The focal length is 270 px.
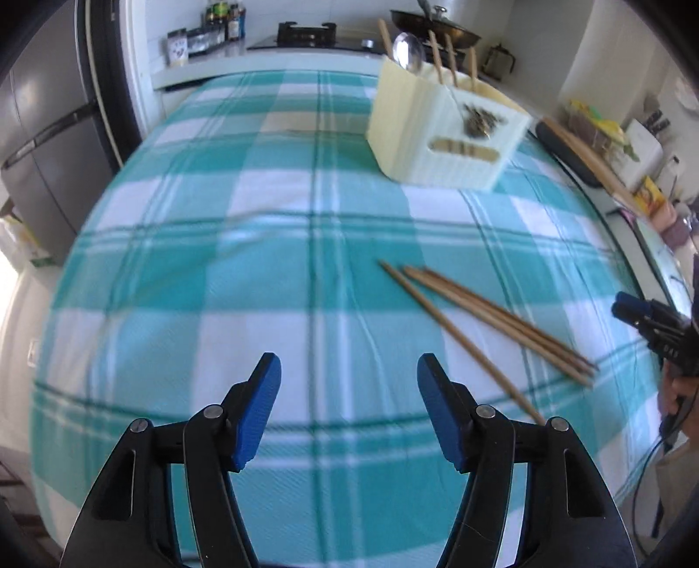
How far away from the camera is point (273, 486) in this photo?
0.126m

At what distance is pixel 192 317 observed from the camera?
0.572ft

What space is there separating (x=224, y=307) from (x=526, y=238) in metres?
0.333

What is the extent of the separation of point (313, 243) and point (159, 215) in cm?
16.8

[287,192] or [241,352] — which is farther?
[287,192]

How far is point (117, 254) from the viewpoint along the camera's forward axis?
0.620 ft

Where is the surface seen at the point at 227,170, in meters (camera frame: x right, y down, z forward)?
(-0.135, -0.135, 0.263)

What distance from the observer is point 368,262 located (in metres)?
0.221

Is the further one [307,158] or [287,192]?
[307,158]

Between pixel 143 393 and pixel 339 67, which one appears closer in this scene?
pixel 143 393

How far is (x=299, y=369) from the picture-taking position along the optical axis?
169 mm

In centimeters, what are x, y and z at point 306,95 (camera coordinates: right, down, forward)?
(-7.7, -36.2, 40.6)

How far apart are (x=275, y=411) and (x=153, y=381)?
0.092m

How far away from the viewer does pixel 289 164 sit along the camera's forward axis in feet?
0.912

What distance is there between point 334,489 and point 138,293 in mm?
207

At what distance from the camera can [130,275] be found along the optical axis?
0.594 feet

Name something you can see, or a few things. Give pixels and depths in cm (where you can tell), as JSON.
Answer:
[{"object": "teal-and-white checked tablecloth", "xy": [218, 261], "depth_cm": 20.1}, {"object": "shiny metal spoon", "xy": [408, 52]}, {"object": "cream ribbed plastic utensil holder", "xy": [441, 130], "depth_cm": 22.4}]

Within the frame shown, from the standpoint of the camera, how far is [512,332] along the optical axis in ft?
0.655
